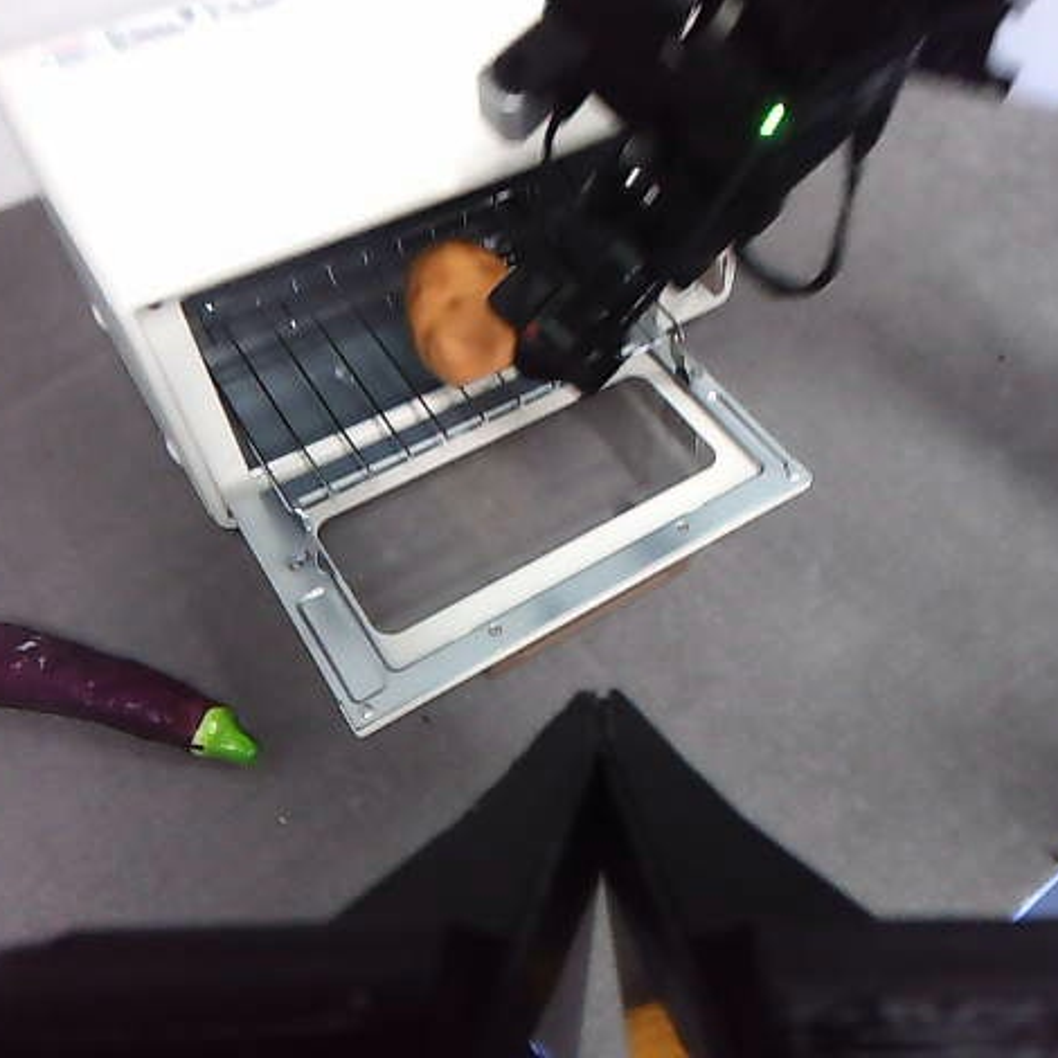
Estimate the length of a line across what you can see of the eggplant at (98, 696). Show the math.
Real size: about 3.3 cm
Edges: (93, 720), (109, 655)
Size in pixels = sqrt((109 - 93)^2 + (720 - 655)^2) = 67 px
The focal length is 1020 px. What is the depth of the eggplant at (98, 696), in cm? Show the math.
Depth = focal length * real size / size in pixels = 1020 * 3.3 / 67 = 50.2 cm
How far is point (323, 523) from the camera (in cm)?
60.9
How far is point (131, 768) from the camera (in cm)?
52.4
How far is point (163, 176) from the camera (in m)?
0.470
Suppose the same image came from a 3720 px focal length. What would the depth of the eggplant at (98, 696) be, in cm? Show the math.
Depth = focal length * real size / size in pixels = 3720 * 3.3 / 67 = 183.2 cm
